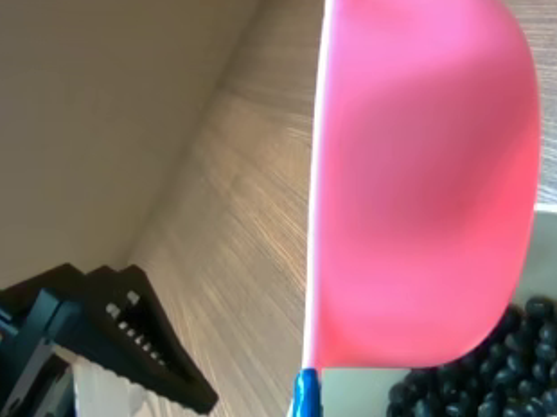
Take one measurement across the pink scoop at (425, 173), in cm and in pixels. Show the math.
Physical size ~ 3.8 cm
Opposite edges: (314, 168), (536, 179)
Size in pixels = sqrt((536 - 314)**2 + (179 - 168)**2) = 222 px
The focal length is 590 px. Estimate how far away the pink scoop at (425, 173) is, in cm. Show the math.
Depth = focal length * physical size / size in pixels = 590 * 3.8 / 222 = 10.1 cm
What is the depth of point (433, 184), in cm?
9.5
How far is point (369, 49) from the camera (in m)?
0.09
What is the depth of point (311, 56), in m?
0.61
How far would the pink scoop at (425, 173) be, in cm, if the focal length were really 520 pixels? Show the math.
Depth = focal length * physical size / size in pixels = 520 * 3.8 / 222 = 8.9 cm
